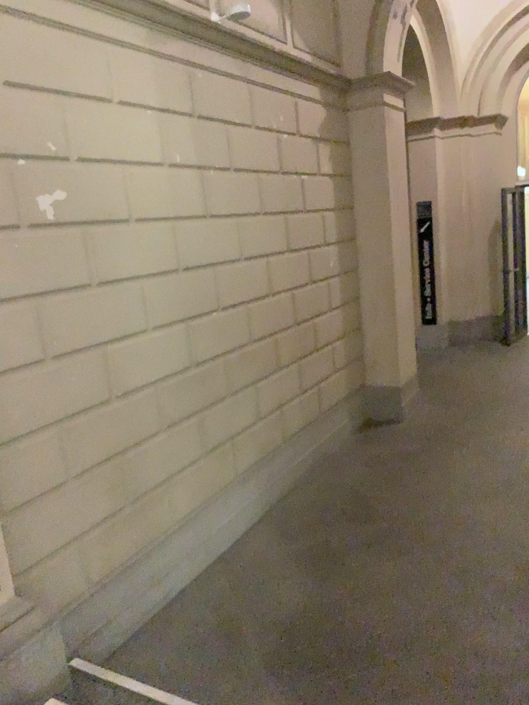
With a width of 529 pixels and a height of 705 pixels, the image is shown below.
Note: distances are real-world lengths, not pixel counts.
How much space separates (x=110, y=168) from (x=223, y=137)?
1.07 m

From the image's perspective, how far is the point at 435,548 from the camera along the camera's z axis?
3.46m

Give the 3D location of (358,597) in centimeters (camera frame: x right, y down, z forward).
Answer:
(49, 130, 309)

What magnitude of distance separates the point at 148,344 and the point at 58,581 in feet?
3.93

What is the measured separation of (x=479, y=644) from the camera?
268cm

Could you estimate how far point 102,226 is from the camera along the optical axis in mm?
2785

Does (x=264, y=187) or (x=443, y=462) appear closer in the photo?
(x=264, y=187)

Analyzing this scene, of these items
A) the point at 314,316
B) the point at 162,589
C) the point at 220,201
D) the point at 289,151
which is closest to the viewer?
the point at 162,589

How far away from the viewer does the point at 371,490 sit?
4.30 metres

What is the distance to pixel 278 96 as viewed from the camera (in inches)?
168

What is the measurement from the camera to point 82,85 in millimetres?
2668

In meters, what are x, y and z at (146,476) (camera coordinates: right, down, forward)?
(-0.63, 0.66, 3.11)

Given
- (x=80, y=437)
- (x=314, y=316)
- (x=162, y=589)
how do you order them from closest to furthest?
(x=80, y=437) → (x=162, y=589) → (x=314, y=316)

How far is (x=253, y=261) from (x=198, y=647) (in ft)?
7.72

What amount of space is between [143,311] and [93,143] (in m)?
0.84

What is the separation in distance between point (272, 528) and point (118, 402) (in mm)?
1556

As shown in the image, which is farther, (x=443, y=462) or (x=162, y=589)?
(x=443, y=462)

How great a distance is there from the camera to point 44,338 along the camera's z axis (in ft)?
8.26

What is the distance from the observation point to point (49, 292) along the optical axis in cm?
254

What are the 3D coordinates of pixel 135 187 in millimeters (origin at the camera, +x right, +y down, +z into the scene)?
(-658, -823, 2975)

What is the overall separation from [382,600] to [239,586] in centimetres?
79

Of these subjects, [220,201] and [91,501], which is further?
[220,201]

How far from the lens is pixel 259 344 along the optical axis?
4098mm
